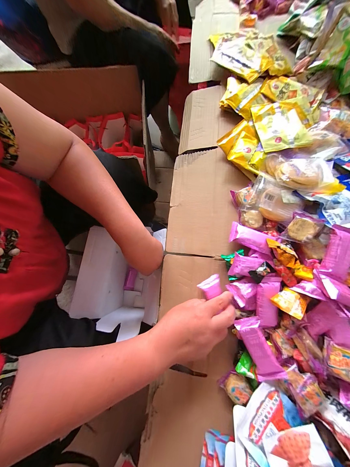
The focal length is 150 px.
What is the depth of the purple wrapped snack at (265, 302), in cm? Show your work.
Opposite edges: (270, 276), (265, 328)
True size ≈ 9.3 cm
Size in pixels = √((270 - 265)² + (328 - 276)²) = 52 px
Depth = focal length × true size / size in pixels = 150 × 9.3 / 52 = 26.8 cm
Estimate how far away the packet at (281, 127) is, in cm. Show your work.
Opposite edges: (256, 133), (304, 125)
True size ≈ 11.8 cm
Size in pixels = √((304 - 256)² + (133 - 125)²) = 49 px
Depth = focal length × true size / size in pixels = 150 × 11.8 / 49 = 36.1 cm
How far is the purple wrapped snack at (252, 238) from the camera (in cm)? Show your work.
Opposite edges: (229, 236), (271, 250)
True size ≈ 8.9 cm
Size in pixels = √((271 - 229)² + (250 - 236)²) = 44 px
Depth = focal length × true size / size in pixels = 150 × 8.9 / 44 = 30.3 cm
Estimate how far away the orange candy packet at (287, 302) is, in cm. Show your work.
Opposite edges: (271, 297), (304, 314)
True size ≈ 6.2 cm
Size in pixels = √((304 - 271)² + (314 - 297)²) = 37 px
Depth = focal length × true size / size in pixels = 150 × 6.2 / 37 = 25.1 cm
